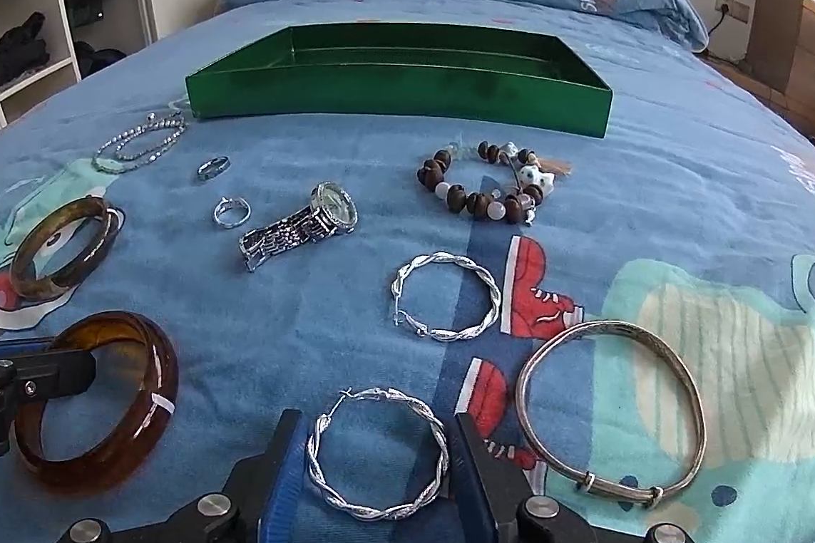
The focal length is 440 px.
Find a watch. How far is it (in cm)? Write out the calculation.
Pixel: (297, 232)
Opposite edges: (239, 246), (352, 200)
Span in pixels = √((352 - 239)² + (246 - 200)²) = 122 px
Real span ≈ 5.3 cm
Distance from the camera = focal length × real span / span in pixels = 440 × 5.3 / 122 = 19.1 cm
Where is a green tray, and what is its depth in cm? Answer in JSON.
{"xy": [397, 97], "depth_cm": 25.9}
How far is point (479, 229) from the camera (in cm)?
17.8
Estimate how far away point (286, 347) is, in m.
0.143
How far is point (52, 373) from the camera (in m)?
0.124
